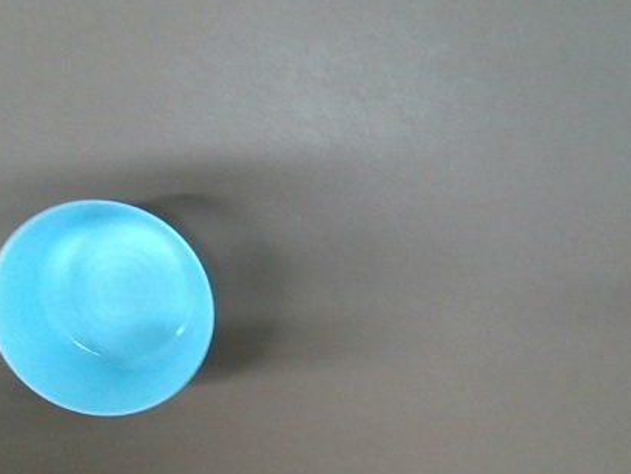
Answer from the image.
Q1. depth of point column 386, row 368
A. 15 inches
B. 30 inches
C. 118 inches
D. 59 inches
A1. A.

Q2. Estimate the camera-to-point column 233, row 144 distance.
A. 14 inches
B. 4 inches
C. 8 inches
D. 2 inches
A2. A.

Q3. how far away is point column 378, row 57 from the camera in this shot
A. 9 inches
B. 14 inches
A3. B.

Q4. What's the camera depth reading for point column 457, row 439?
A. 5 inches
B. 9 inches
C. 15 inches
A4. C.

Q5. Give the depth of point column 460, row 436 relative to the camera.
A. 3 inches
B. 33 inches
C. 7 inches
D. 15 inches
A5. D.

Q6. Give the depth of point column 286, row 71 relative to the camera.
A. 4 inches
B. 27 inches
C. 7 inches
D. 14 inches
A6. D.

